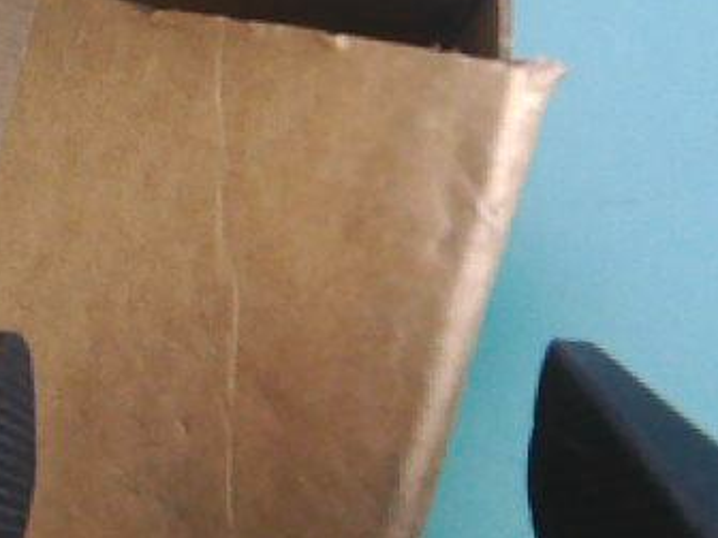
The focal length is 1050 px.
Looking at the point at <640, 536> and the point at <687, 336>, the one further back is the point at <687, 336>.
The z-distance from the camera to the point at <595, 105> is 215 millimeters.
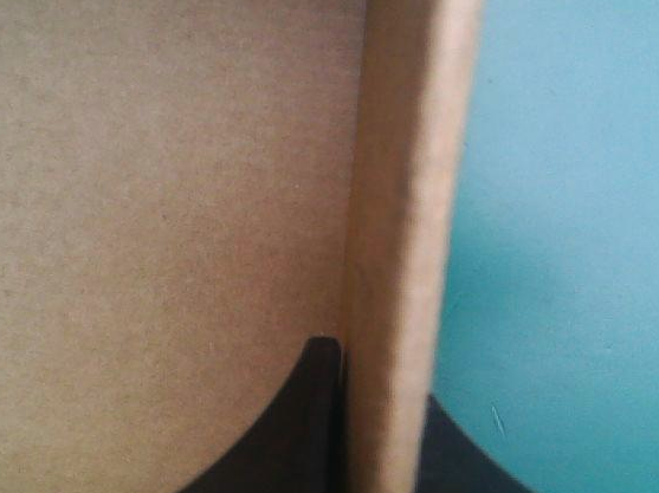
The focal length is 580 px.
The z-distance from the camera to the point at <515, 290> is 159 millimeters.
